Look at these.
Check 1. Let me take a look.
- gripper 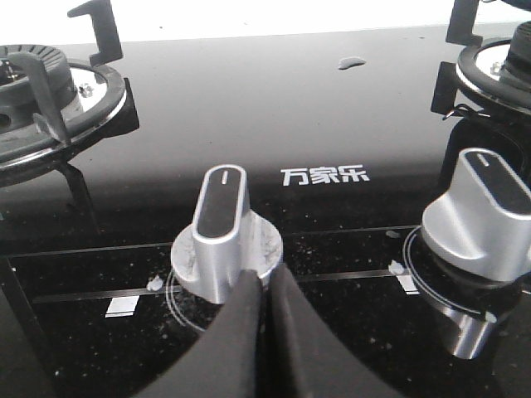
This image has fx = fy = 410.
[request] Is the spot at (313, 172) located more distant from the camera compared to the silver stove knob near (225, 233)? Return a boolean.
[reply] true
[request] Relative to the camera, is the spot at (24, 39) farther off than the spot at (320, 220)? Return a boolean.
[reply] true
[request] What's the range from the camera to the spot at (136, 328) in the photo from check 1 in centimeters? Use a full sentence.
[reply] In camera coordinates, the spot at (136, 328) in the photo from check 1 has a depth of 14.6 cm.
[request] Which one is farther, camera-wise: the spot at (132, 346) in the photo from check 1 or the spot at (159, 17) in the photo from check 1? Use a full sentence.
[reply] Between the spot at (132, 346) in the photo from check 1 and the spot at (159, 17) in the photo from check 1, the one lying at greater depth is the spot at (159, 17) in the photo from check 1.
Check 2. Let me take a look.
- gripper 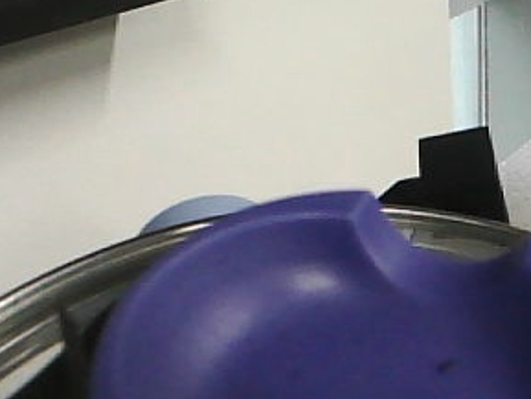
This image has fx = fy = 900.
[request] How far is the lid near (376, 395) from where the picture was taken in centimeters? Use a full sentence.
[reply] Measured from the camera, the lid near (376, 395) is 9.2 cm away.
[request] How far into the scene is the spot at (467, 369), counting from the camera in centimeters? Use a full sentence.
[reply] The camera's distance to the spot at (467, 369) comes out to 9.3 cm.
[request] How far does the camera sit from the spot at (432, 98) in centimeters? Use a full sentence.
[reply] The spot at (432, 98) lies at roughly 82.6 cm from the camera.
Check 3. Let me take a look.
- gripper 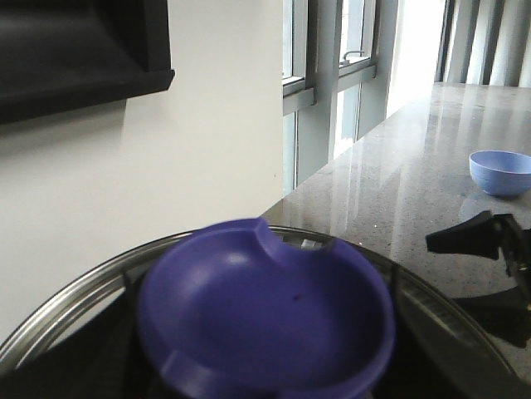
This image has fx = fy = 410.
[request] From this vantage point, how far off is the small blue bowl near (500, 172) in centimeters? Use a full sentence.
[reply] From the lens, the small blue bowl near (500, 172) is about 83.7 cm away.
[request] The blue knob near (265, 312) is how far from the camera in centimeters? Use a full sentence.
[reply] In camera coordinates, the blue knob near (265, 312) has a depth of 9.0 cm.
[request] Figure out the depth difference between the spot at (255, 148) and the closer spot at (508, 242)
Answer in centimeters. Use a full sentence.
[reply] Subtracting the depth of the spot at (508, 242) from that of the spot at (255, 148) gives 34.3 cm.
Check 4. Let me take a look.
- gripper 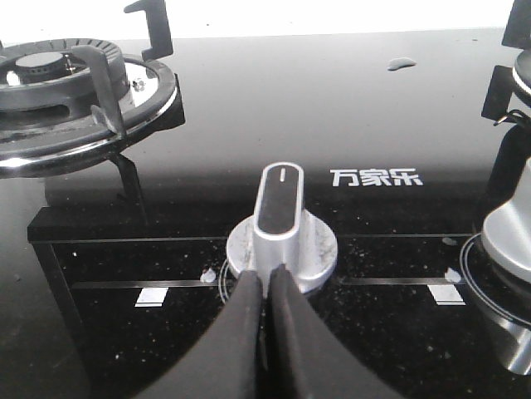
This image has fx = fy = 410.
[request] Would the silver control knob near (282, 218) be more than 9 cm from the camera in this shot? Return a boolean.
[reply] true
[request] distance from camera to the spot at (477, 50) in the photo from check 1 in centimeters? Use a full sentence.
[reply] The spot at (477, 50) in the photo from check 1 is at a depth of 34.5 cm.
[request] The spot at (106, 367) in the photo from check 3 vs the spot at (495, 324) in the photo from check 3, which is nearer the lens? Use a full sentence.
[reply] Of the spot at (106, 367) in the photo from check 3 and the spot at (495, 324) in the photo from check 3, the shallower in depth is the spot at (106, 367) in the photo from check 3.
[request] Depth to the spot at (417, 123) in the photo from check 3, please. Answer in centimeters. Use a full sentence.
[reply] The spot at (417, 123) in the photo from check 3 sits 148.4 cm from the camera.
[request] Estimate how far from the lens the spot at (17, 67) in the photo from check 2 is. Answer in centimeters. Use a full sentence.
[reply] The spot at (17, 67) in the photo from check 2 sits 47.6 cm from the camera.
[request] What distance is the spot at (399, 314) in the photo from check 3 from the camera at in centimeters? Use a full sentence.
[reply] Along the camera's viewing axis, the spot at (399, 314) in the photo from check 3 is 8.1 cm out.
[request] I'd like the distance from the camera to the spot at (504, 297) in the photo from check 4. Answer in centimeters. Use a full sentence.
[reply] Measured from the camera, the spot at (504, 297) in the photo from check 4 is 14.9 cm away.
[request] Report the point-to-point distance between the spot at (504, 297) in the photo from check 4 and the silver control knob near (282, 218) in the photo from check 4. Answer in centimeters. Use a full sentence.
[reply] The distance from the spot at (504, 297) in the photo from check 4 to the silver control knob near (282, 218) in the photo from check 4 is 8.7 cm.
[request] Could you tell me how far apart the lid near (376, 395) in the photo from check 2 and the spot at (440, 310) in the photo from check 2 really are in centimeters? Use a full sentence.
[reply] As the crow flies, the lid near (376, 395) in the photo from check 2 to the spot at (440, 310) in the photo from check 2 is 1.3 cm.
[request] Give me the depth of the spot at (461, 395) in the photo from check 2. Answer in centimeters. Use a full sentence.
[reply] The camera sees the spot at (461, 395) in the photo from check 2 at a depth of 9.0 cm.
